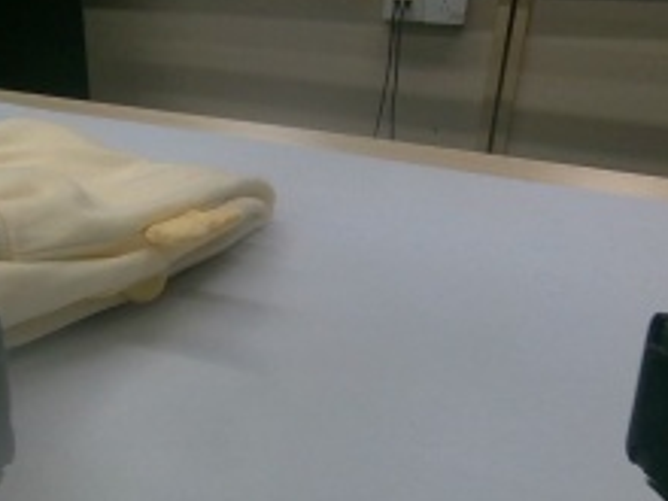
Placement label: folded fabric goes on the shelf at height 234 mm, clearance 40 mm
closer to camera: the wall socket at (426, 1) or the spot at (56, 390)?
the spot at (56, 390)
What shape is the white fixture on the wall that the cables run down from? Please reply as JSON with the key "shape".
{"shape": "rectangular"}
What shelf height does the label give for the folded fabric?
234 mm
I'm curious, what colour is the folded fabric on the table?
The folded fabric is a pale cream colour.
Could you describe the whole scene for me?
A folded piece of soft fabric lies on the left of a broad, flat tabletop, most of which is empty. Behind the table is a wall with cables hanging from a fixture near the top. Parts of what is probably the gripper poke in at the lower left and right edges.
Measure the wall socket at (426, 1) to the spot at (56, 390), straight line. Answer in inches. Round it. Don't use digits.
fifty-three inches
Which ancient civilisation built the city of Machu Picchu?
Machu Picchu was built by the Inca.
